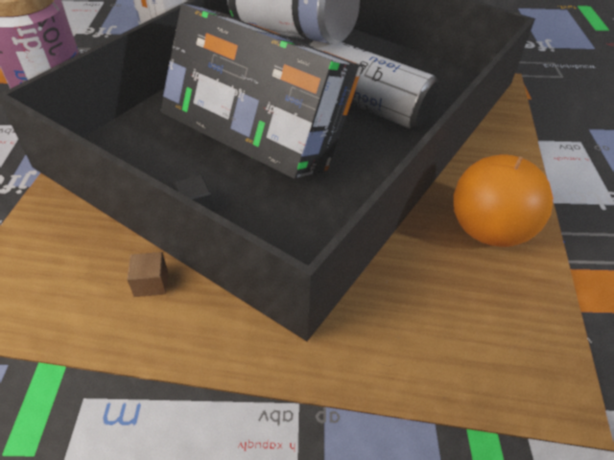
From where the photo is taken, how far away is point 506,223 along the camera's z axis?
36.5 centimetres

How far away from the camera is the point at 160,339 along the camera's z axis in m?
0.34

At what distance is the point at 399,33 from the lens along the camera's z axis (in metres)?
0.60

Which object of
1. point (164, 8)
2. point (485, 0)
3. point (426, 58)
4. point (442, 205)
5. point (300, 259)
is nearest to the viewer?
point (300, 259)

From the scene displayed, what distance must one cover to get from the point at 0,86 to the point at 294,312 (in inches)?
17.15

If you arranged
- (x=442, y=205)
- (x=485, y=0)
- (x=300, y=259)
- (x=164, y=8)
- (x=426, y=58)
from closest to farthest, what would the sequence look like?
(x=300, y=259)
(x=442, y=205)
(x=164, y=8)
(x=426, y=58)
(x=485, y=0)

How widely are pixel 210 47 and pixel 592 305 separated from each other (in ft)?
1.18

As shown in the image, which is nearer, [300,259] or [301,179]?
[300,259]

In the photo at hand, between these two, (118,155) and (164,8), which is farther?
(164,8)

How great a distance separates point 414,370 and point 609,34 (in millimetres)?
572

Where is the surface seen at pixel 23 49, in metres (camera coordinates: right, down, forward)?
(-0.231, -0.147, 0.414)

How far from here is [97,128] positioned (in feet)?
1.61

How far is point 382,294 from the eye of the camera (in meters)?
0.37

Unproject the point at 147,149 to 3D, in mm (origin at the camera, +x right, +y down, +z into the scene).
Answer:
(-148, -75, 472)

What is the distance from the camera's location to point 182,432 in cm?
30.5

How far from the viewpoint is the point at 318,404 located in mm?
317

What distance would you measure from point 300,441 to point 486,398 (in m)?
0.12

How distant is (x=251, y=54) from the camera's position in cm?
40.5

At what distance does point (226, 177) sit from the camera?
449mm

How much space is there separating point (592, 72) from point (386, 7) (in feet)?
0.83

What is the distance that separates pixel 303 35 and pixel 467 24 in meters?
0.19

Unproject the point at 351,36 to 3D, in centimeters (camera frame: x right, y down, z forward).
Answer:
(5.5, -23.8, 62.5)

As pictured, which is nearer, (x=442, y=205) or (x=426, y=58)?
(x=442, y=205)
